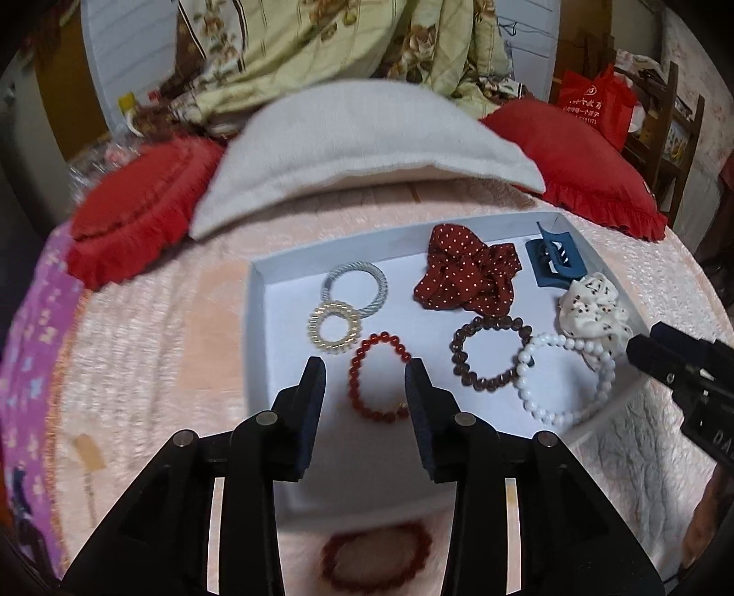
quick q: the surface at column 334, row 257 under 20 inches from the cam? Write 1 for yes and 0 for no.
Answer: 1
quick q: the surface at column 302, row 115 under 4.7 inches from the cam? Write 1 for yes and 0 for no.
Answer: 0
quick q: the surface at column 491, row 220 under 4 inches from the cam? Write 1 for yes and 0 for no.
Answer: 0
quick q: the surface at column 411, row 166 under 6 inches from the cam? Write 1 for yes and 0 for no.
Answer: 0
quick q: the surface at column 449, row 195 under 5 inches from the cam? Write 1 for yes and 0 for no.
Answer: 0
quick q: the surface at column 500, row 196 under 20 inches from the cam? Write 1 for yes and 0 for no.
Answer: 1
